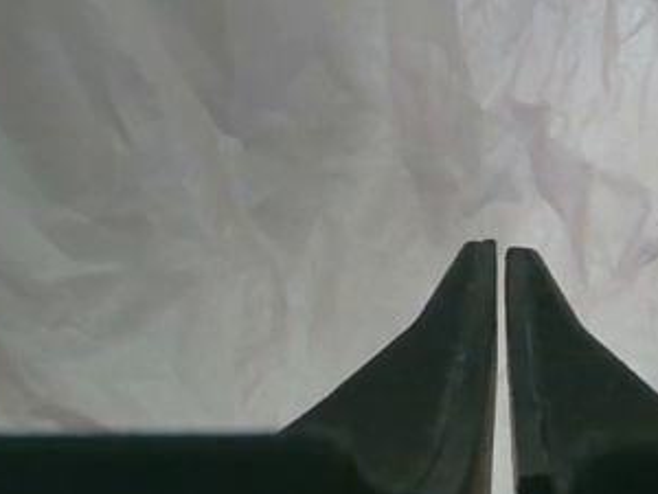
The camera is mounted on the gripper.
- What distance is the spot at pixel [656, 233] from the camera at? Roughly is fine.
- 205 millimetres
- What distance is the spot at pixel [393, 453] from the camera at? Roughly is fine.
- 75 millimetres
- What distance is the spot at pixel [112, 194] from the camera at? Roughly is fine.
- 180 millimetres
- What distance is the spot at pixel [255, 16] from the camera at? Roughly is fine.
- 175 millimetres
